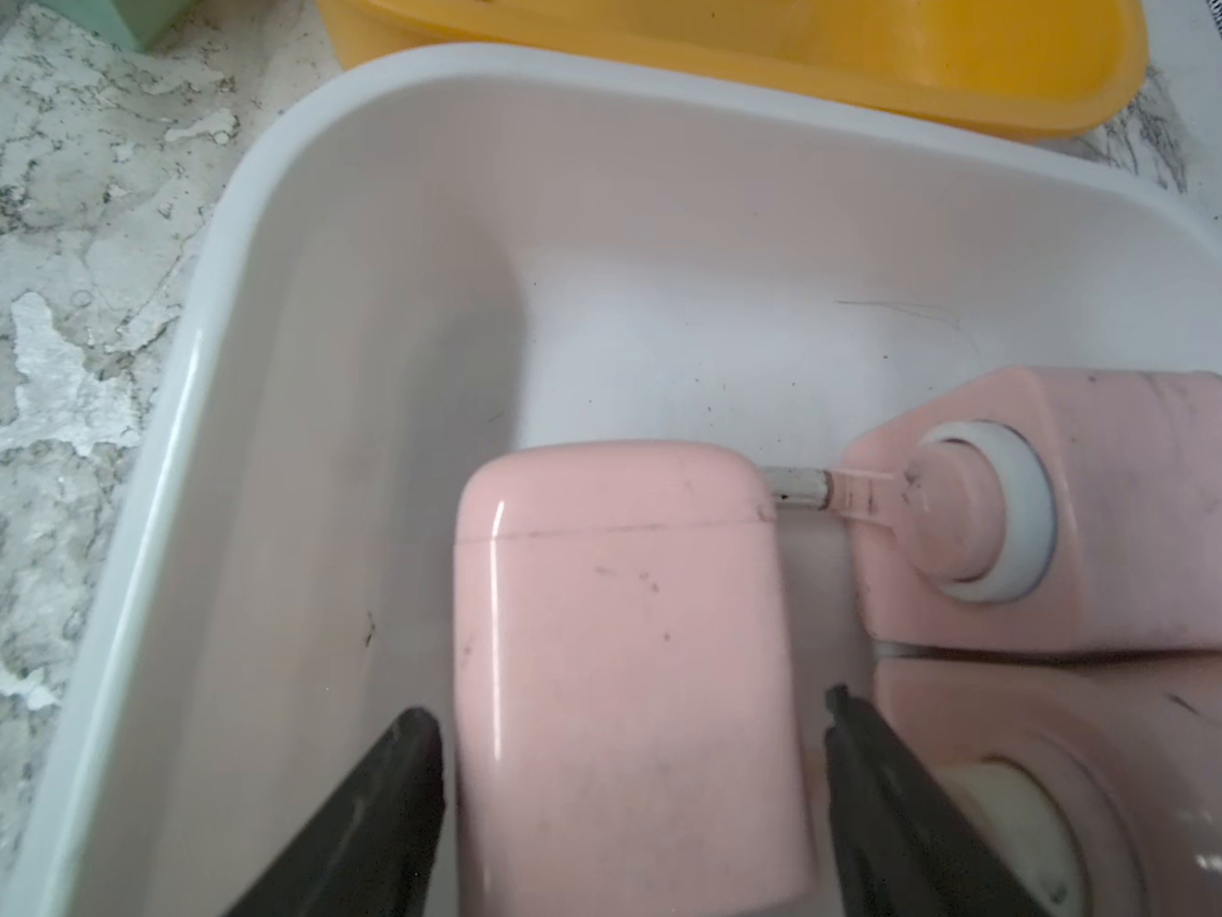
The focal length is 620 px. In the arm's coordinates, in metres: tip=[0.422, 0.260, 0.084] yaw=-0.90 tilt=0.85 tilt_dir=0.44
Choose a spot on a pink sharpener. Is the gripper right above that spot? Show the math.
Pink sharpener: pixel (633, 817)
Going straight down, the gripper lands at: (636, 748)
Offset right in the picture ≈ -0.003 m
Offset up in the picture ≈ -0.007 m
Picture right, in the arm's axes = (cos(yaw), sin(yaw)) = (cos(-0.90), sin(-0.90)) = (0.622, -0.783)
Picture up, in the arm's axes = (-sin(yaw), cos(yaw)) = (0.783, 0.622)
Move = offset right * picture right + offset up * picture up = -0.003 * (0.622, -0.783) + (-0.007) * (0.783, 0.622) = (-0.007, -0.002) m
New position = tip + move = (0.422, 0.260) + (-0.007, -0.002) = (0.415, 0.258) m
Length of the move = sqrt((-0.007)^2 + (-0.002)^2) = 0.007 m
Lined up (within 0.02 m)? 0.007 < 0.02, so yes
